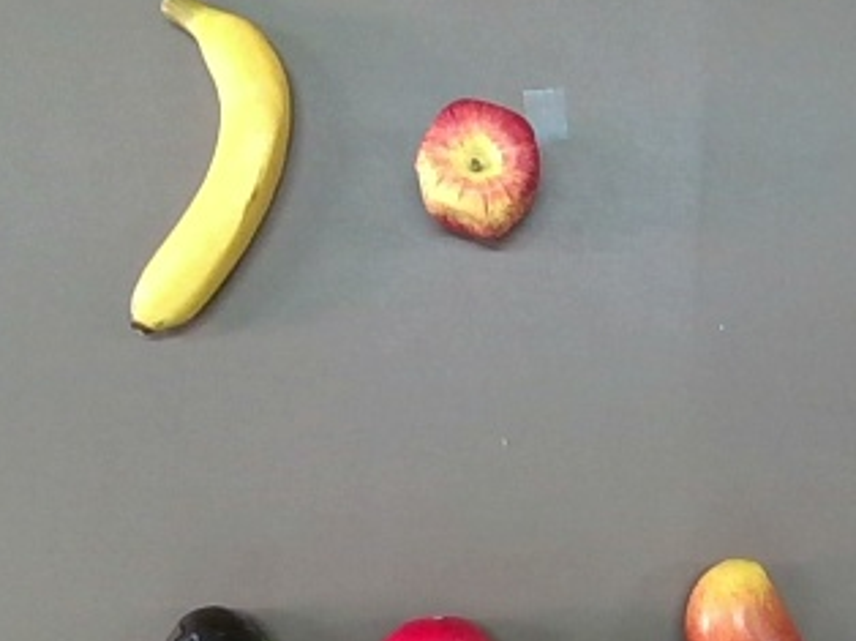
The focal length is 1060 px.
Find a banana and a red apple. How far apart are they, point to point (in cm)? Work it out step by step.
Banana: at (214, 233), depth ≈ 59.2 cm
Red apple: at (481, 165), depth ≈ 56.5 cm
Difference across the image ≈ 15.5 cm
Depth difference = 59.2 - 56.5 = 2.7 cm
Total distance = √(difference across the image² + depth difference²) = √(15.5² + 2.7²) = 15.7 cm
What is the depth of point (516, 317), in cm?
62.5
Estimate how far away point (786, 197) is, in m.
0.62
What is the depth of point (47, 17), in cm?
60.0
